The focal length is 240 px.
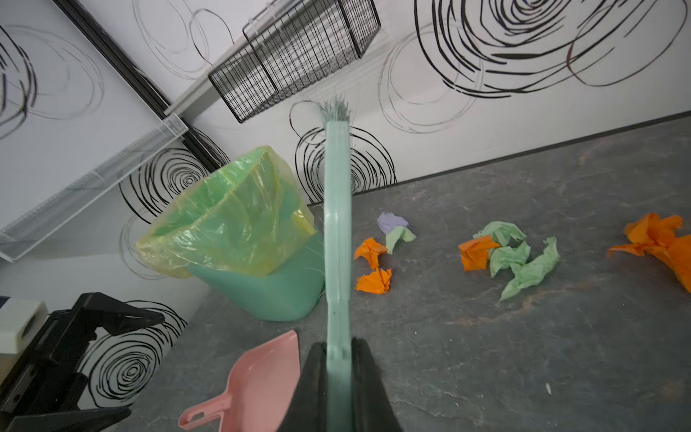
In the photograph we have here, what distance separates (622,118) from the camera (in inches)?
16.33

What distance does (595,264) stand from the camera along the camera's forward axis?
29.3cm

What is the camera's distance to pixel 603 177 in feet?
1.185

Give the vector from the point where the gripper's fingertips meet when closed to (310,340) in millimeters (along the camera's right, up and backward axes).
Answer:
(-47, -157, -335)

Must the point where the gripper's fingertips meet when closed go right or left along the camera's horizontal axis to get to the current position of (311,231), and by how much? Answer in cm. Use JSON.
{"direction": "left", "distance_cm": 4.3}

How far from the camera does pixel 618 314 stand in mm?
254

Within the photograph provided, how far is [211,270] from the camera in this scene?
36.4 cm

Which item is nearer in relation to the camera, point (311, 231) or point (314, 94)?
point (311, 231)

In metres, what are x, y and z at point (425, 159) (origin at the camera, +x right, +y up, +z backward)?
(0.216, 0.127, -0.595)

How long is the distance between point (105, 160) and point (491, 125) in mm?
869

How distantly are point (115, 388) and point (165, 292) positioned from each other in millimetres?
221

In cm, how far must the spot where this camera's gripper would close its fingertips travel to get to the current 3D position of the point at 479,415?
26.5

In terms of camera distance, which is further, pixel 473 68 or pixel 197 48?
pixel 197 48

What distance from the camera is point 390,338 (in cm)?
35.8

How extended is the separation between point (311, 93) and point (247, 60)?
0.153 m

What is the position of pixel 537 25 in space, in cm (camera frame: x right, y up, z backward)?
(31.9, 28.2, -38.4)

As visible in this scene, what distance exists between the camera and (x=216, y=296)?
2.263 feet

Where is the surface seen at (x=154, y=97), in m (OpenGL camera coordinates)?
(-0.541, 0.328, -0.716)

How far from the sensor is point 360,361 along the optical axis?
0.078m

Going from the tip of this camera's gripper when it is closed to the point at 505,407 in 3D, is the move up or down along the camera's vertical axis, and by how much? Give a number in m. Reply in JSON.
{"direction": "down", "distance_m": 0.135}

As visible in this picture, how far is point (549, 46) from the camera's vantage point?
39.5cm

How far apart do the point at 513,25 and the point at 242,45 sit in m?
0.503

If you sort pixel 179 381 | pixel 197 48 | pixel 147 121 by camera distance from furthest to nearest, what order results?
pixel 147 121 → pixel 197 48 → pixel 179 381

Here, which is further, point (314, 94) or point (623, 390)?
point (314, 94)

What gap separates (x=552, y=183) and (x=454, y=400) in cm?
35.3

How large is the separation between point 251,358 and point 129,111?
71.1 cm

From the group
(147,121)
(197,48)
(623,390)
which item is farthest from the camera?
(147,121)
